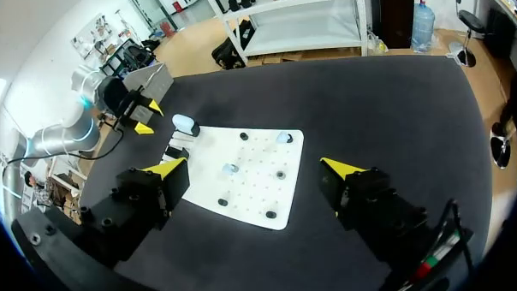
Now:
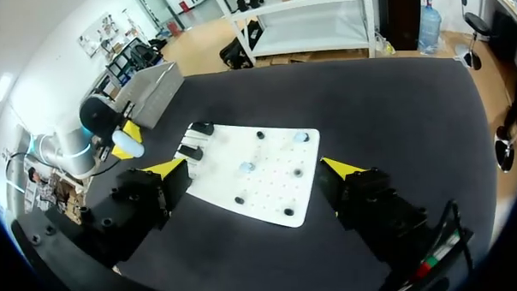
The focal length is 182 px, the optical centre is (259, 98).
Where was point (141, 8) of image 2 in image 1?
[134, 9]
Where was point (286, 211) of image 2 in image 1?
[268, 214]
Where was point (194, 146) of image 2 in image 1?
[180, 148]
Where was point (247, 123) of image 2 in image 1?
[234, 124]
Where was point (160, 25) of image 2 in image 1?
[153, 25]
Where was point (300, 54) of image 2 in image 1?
[291, 53]
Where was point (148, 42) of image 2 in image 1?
[141, 43]
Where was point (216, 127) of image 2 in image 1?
[202, 128]
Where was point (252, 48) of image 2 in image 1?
[243, 48]
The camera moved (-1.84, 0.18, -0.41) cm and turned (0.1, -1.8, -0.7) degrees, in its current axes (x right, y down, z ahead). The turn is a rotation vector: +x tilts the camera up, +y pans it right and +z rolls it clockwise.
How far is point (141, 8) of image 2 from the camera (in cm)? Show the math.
Same point in image 1: (134, 9)
Lens distortion: too large to triangulate
Depth by eye ≈ 325.3 cm
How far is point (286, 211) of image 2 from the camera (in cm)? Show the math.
Same point in image 1: (268, 214)
Lens distortion: too large to triangulate
Depth by eye ≈ 20.7 cm
